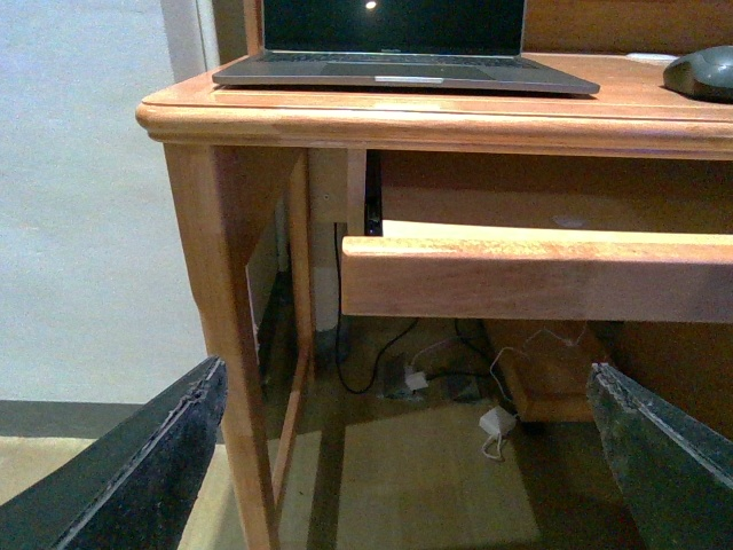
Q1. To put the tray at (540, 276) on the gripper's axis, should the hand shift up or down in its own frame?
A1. down

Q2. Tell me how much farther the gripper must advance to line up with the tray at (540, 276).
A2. approximately 5.5 inches

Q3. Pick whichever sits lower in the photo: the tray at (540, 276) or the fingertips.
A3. the fingertips

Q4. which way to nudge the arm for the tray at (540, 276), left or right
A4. right

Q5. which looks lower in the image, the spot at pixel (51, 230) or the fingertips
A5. the fingertips

